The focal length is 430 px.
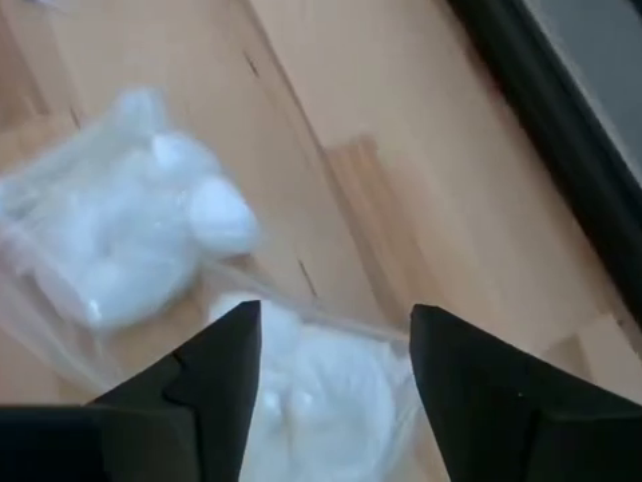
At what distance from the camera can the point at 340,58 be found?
206mm

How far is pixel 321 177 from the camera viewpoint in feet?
0.624

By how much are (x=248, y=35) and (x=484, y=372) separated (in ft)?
0.603

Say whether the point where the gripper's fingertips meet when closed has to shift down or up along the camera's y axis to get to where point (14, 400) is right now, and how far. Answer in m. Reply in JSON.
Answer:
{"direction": "down", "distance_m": 0.039}

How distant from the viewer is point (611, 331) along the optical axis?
0.196 m

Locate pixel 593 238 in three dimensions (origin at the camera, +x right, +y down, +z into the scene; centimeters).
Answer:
(12.3, -0.1, 20.4)

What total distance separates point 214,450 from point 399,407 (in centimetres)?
10.2

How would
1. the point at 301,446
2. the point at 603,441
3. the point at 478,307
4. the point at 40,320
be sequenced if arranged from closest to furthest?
the point at 603,441 → the point at 301,446 → the point at 40,320 → the point at 478,307

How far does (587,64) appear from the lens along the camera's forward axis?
0.761 ft

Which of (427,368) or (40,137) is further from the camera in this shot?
(40,137)

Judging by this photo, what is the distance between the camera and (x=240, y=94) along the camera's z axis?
19.3 cm

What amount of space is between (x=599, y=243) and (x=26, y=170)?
0.780 ft

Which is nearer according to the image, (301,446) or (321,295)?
(301,446)

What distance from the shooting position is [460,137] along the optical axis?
207mm

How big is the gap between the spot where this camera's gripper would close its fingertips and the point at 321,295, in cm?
6.8

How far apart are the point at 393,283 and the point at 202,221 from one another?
0.085 metres

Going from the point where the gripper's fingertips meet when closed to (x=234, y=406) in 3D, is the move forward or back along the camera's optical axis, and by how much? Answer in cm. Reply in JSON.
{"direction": "back", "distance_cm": 3.1}

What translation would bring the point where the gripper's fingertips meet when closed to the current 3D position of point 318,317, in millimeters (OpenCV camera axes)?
(-5, 12, 66)

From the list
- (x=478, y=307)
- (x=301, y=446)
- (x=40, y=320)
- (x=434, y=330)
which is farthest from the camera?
(x=478, y=307)

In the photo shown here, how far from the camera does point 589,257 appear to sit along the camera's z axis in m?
0.203

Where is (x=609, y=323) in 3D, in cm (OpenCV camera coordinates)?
(12.6, 3.6, 19.7)

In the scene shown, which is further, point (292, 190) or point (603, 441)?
point (292, 190)

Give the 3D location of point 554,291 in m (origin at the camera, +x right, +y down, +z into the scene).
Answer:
(0.102, 0.022, 0.196)

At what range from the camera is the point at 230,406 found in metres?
0.075

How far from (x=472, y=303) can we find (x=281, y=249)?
84 mm

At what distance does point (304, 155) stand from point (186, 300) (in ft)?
0.260

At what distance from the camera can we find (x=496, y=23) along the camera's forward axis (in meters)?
0.207
